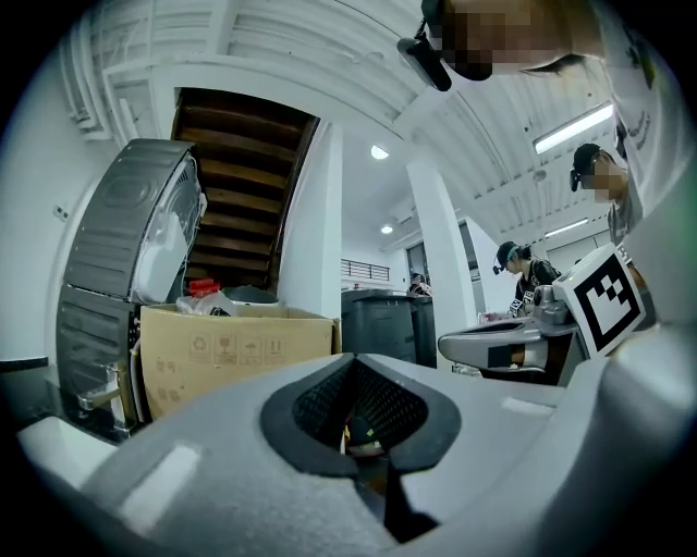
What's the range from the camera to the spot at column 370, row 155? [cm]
364 cm

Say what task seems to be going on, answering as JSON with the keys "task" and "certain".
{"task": "people wearing head-mounted devices seem to be using hand-held grippers, perhaps to record demonstrations", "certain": false}

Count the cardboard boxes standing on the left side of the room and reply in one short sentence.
There is one cardboard box.

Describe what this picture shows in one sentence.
A fisheye view from a gripper shows a white room with a cardboard box, stacked grey appliances, dark bins, the underside of a wooden staircase, and several people wearing caps and head-mounted devices.

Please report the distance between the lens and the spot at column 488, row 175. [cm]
170 cm

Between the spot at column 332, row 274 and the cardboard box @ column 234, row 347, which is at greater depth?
the spot at column 332, row 274

